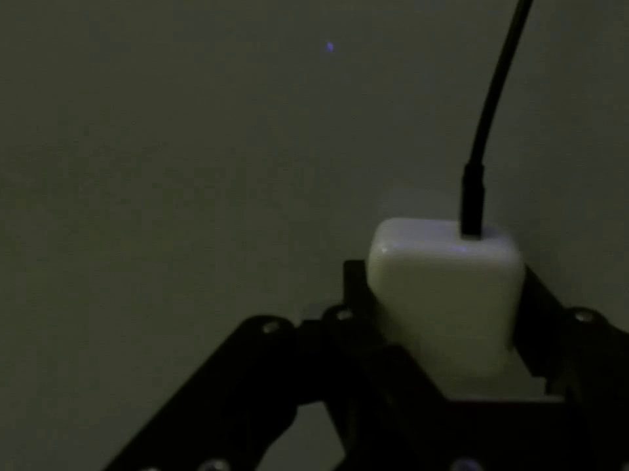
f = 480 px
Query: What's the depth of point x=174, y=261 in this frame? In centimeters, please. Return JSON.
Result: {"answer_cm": 19.3}
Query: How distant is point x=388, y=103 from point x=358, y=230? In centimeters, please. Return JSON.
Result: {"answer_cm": 4.7}
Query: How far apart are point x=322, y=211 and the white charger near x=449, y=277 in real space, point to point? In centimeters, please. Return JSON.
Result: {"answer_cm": 5.5}
